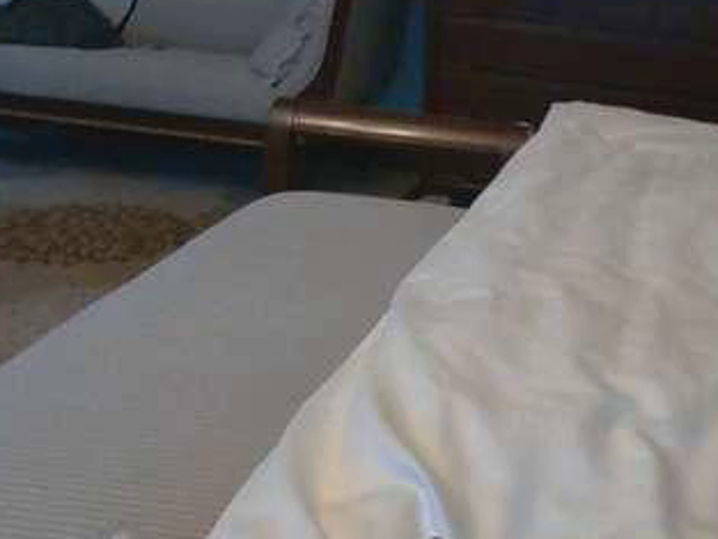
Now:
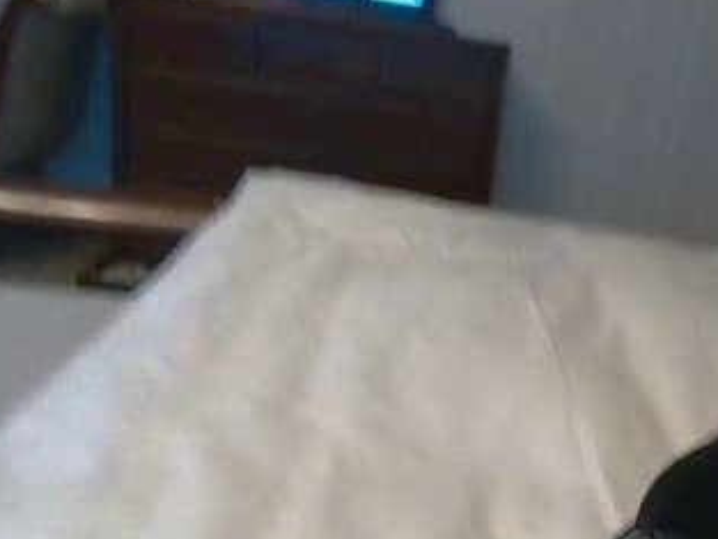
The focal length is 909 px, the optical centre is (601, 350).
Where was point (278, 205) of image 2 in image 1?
[584, 126]
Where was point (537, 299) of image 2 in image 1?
out of view
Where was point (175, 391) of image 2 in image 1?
[532, 253]
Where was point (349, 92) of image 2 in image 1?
[629, 32]
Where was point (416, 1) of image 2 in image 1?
out of view
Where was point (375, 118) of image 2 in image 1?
[651, 55]
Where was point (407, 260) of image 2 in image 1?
[698, 168]
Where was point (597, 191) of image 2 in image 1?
out of view
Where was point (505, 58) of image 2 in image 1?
out of view
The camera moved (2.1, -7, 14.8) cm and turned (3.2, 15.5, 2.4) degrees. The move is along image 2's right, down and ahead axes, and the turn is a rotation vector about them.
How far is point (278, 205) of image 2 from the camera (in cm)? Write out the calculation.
Match in image 1: (584, 126)
Lens distortion: small
With the camera's turn undone = (584, 126) rotated by (-3.2, -15.5, -2.4) degrees = (323, 177)
Shift in x = 323 − 278 = 45 px
Pixels from centre = 323 − 601 = -278 px
Depth = (focal length × move right − pixels from centre × move ahead) / shift = (909 × 2.1 − (-278) × 14.8) / 45 = (1908.9 − (-4114.4)) / 45 = 6023.3 / 45 = 133.9 cm
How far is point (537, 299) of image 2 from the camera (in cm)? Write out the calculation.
Match in image 1: out of view, so can't triangulate
Estimated depth ≈ 104.3 cm
